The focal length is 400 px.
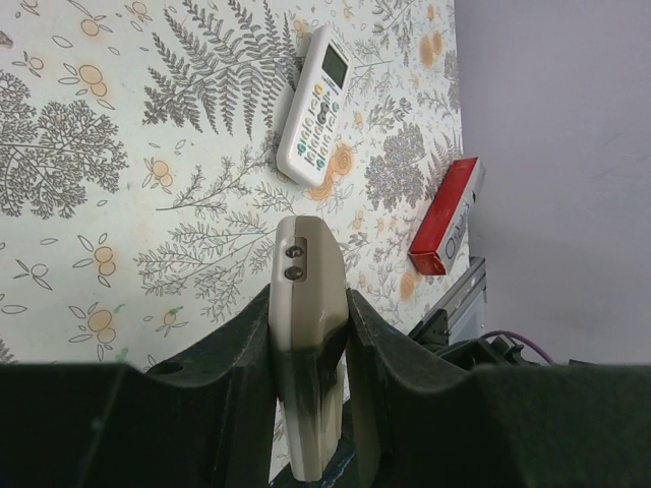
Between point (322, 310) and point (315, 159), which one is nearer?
point (322, 310)

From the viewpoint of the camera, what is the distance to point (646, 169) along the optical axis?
1.786 ft

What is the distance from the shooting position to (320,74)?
0.320m

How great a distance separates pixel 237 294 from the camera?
0.295m

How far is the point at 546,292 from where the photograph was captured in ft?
2.251

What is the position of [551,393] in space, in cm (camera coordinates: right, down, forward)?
(1.9, 1.2, 3.3)

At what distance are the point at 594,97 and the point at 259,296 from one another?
0.628 metres

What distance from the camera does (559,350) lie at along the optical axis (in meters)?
0.707

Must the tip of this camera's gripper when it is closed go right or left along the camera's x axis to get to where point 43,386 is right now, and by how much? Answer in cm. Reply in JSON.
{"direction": "left", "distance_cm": 2.2}

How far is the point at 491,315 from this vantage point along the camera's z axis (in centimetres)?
76.4

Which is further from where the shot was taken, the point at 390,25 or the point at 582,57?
the point at 582,57

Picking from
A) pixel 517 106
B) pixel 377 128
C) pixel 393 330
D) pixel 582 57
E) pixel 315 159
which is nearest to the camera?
pixel 393 330

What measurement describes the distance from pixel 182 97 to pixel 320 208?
0.156m

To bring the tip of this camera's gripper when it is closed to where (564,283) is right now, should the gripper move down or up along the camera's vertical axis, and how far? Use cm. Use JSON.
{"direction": "down", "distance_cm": 4.1}

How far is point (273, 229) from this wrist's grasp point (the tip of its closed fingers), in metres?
0.177

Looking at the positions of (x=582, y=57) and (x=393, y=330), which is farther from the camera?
(x=582, y=57)

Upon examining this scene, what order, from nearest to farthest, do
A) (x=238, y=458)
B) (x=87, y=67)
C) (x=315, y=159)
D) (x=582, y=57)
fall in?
(x=238, y=458)
(x=87, y=67)
(x=315, y=159)
(x=582, y=57)

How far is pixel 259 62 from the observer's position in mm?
297

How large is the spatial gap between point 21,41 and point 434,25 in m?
0.497

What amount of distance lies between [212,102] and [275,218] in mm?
98

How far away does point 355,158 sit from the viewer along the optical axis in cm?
40.3

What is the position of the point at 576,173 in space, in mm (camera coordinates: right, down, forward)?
(390, -112, 596)

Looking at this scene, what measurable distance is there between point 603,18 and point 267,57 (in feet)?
1.619

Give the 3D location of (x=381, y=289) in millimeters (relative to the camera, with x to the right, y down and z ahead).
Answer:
(74, 48, 462)

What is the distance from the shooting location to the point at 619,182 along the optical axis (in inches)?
22.33

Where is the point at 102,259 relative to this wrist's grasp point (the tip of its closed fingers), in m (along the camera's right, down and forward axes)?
(-0.117, -0.011, 0.069)

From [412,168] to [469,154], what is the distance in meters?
0.234
